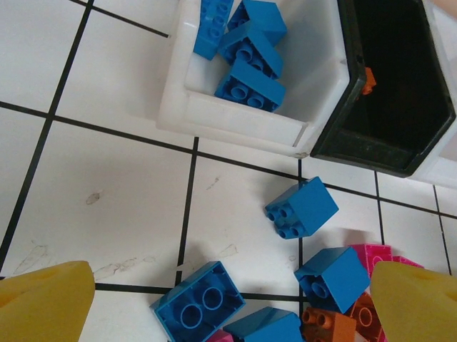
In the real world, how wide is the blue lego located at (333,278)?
4.8 centimeters.
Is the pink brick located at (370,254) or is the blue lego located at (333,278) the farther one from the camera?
The pink brick.
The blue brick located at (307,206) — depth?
20.9 centimeters.
